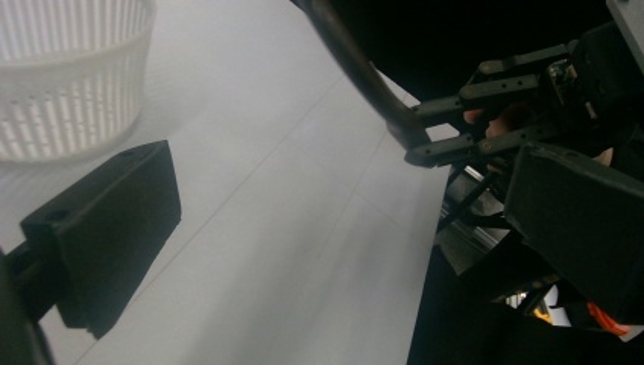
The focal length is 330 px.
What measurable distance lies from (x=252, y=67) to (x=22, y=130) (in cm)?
23.5

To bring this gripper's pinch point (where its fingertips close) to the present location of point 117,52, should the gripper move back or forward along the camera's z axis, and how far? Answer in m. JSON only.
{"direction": "forward", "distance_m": 0.081}

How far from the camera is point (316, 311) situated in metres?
0.262

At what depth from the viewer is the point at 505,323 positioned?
344 mm

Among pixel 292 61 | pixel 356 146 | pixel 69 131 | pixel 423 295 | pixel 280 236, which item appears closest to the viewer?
pixel 69 131

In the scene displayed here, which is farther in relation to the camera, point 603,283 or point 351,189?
point 351,189

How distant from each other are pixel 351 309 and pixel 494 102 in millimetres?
193

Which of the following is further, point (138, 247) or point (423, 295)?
point (423, 295)

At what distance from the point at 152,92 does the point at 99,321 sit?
0.929ft

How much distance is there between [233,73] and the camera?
0.359 meters

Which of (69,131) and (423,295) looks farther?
(423,295)

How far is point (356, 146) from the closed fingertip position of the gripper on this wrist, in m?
0.290

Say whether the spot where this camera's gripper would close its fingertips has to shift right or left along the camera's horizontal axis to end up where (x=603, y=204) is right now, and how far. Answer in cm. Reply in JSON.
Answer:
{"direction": "right", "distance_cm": 5.0}

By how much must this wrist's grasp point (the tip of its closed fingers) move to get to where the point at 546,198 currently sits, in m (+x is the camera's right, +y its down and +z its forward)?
(0.047, 0.008, -0.032)

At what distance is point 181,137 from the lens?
0.287 m

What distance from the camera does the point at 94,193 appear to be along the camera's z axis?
6.1cm

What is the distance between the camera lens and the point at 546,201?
0.249 feet

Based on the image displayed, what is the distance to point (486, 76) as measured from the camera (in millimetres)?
217

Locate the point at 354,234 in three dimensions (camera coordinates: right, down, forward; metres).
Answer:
(0.032, 0.051, 0.322)

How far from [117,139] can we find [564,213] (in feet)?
0.920

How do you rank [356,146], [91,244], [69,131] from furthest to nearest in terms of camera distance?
[356,146]
[69,131]
[91,244]

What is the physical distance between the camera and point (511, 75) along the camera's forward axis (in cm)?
21.8

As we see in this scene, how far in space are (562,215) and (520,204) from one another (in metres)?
0.012

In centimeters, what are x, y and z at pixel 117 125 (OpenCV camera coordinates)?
(-15.2, -4.3, 24.3)

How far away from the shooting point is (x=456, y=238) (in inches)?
55.60

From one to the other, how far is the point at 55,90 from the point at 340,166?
0.823ft

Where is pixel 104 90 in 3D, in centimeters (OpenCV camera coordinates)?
(-13.6, -5.7, 20.4)
